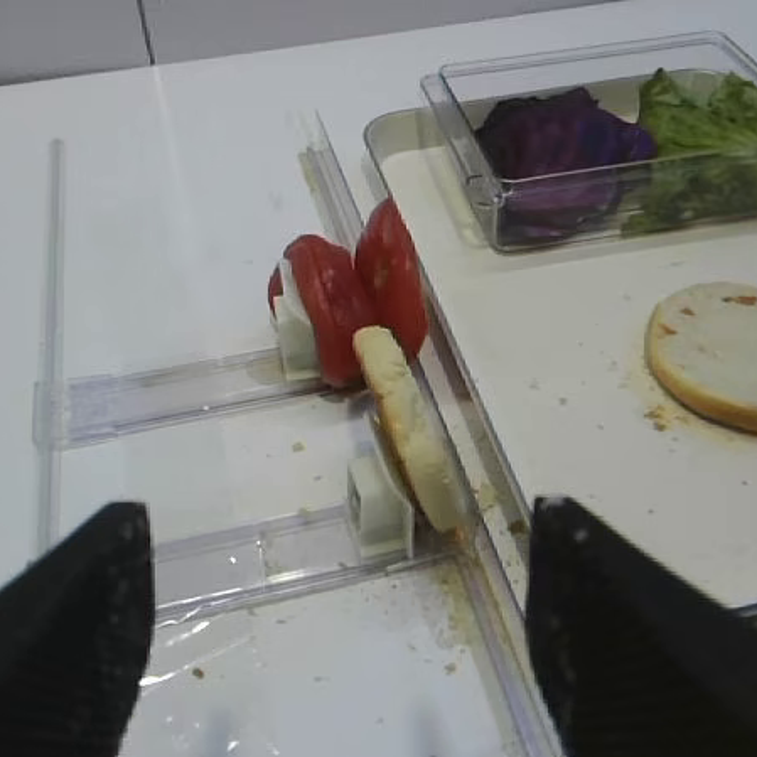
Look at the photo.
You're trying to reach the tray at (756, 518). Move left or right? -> It's right for the tray at (756, 518).
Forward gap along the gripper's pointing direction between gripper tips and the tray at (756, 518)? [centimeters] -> It's 19.1 centimeters.
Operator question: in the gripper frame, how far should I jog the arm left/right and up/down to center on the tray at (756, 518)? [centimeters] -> The gripper should go 17.3 centimeters right and 11.3 centimeters down.
